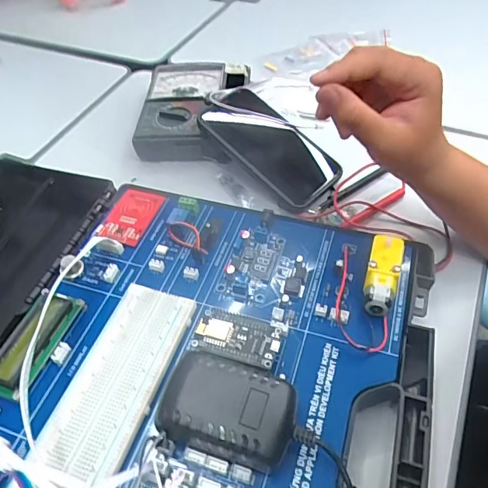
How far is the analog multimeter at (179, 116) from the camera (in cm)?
52.4
